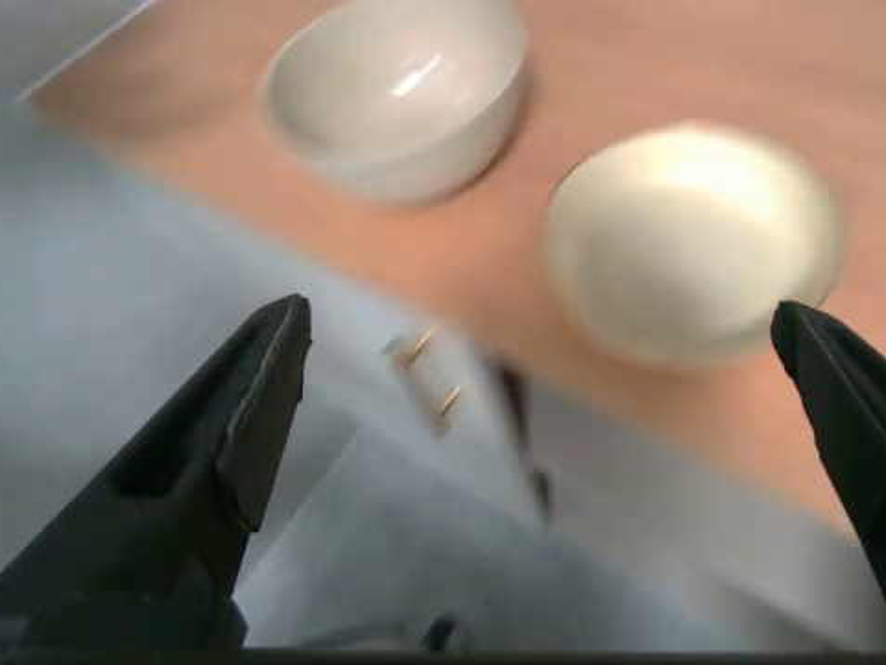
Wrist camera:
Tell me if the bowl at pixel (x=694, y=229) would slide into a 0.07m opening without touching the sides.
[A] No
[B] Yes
A
